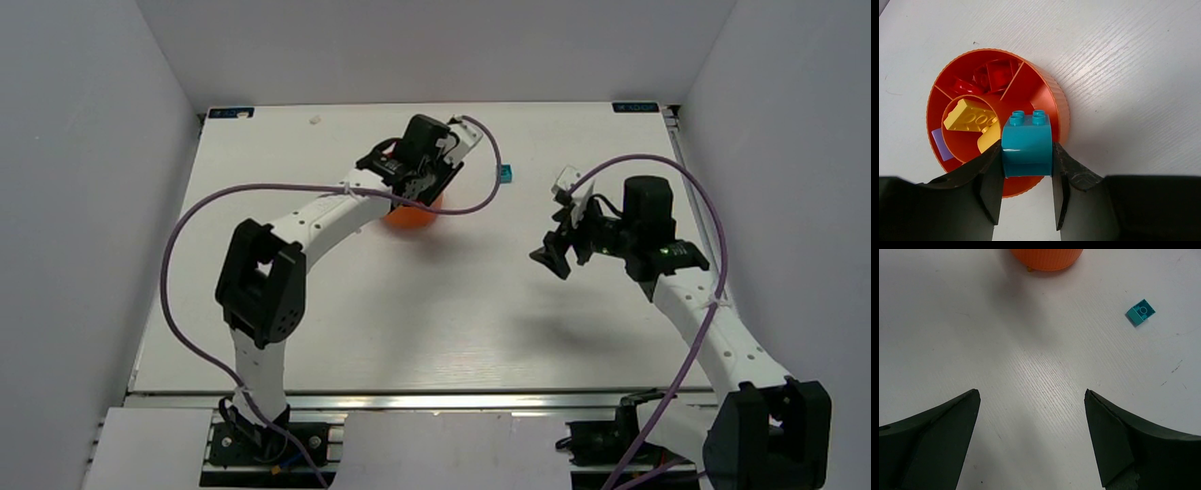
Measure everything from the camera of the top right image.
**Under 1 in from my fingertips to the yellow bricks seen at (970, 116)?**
No

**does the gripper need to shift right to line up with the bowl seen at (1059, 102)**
Yes

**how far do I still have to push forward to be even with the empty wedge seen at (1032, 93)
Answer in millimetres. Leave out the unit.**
86

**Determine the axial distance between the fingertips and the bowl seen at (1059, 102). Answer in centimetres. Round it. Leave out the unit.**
4

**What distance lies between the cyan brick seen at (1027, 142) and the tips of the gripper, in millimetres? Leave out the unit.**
16

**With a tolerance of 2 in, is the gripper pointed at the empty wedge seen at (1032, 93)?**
Yes

